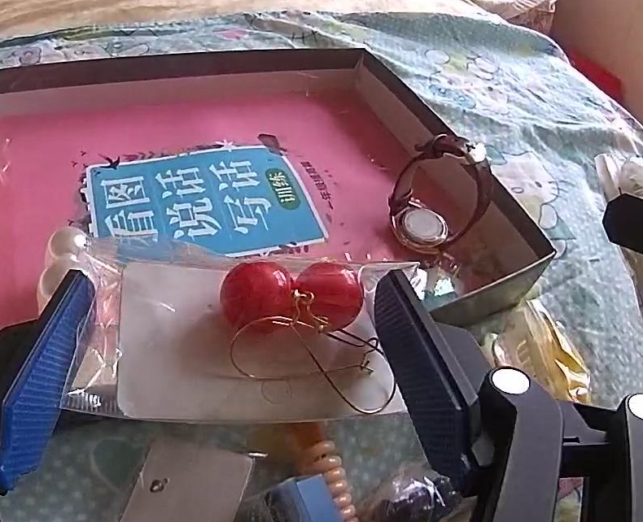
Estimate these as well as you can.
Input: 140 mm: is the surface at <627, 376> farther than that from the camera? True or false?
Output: True
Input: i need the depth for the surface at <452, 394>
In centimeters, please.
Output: 8.2 cm or so.
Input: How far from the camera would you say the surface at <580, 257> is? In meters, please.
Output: That's 0.311 m.
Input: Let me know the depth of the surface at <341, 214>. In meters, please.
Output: Approximately 0.289 m.
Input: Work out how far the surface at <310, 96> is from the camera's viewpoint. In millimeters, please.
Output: Looks like 370 mm.
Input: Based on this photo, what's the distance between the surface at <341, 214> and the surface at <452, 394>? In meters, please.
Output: About 0.212 m apart.
